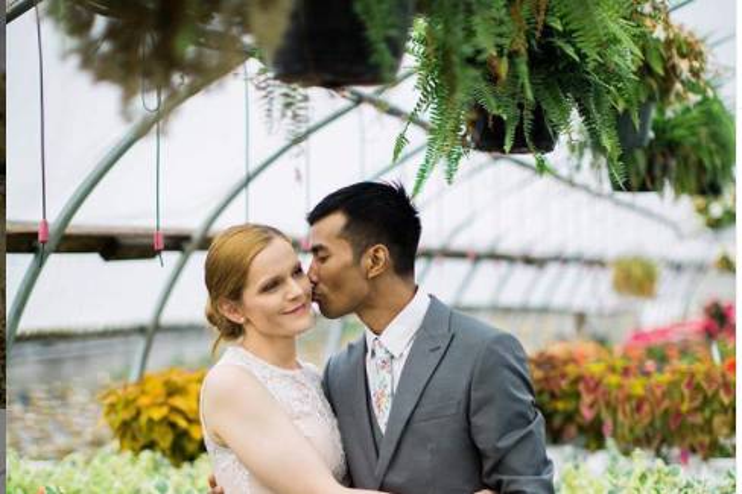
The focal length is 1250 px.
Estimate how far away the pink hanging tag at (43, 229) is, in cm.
283.2
